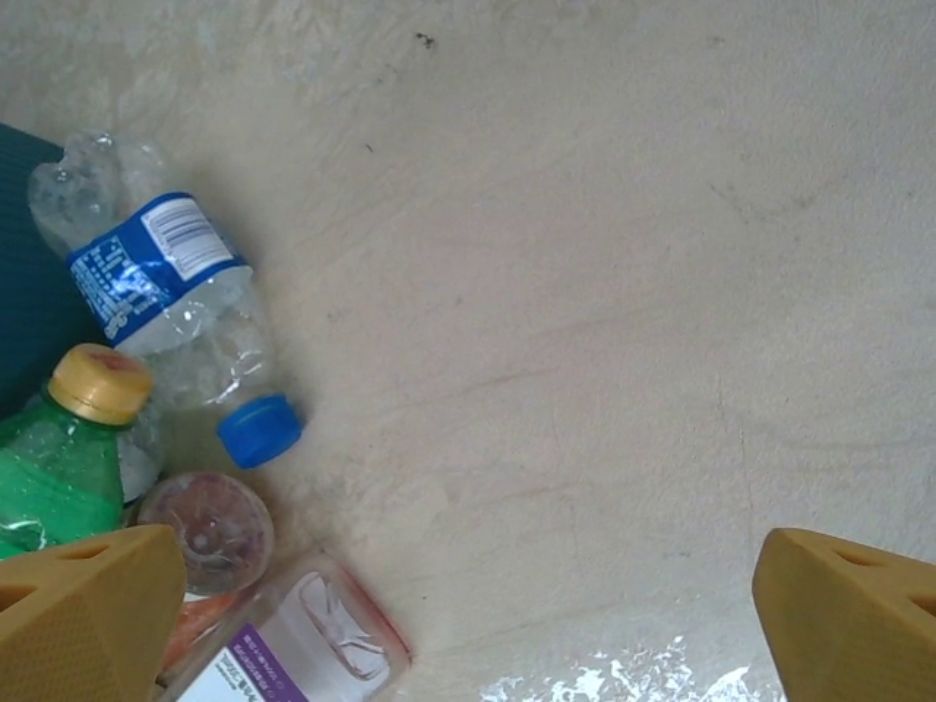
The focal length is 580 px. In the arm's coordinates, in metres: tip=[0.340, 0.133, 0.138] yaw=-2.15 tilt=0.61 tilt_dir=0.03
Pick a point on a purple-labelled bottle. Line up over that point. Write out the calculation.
Purple-labelled bottle: pixel (293, 651)
Spot straight below the gripper: (601, 448)
Error right in the picture ≈ -0.107 m
Error up in the picture ≈ -0.076 m
Picture right, in the arm's axes = (cos(yaw), sin(yaw)) = (cos(-2.15), sin(-2.15)) = (-0.547, -0.837)
Picture up, in the arm's axes = (-sin(yaw), cos(yaw)) = (0.837, -0.547)
Move = error right × picture right + error up × picture up = -0.107 × (-0.547, -0.837) + (-0.076) × (0.837, -0.547) = (-0.005, 0.131) m
New position = tip + move = (0.340, 0.133) + (-0.005, 0.131) = (0.335, 0.264) m
Length of the move = √((-0.005)² + 0.131²) = 0.131 m
Lined up before moving (within 0.02 m)? 0.131 ≥ 0.02, so no
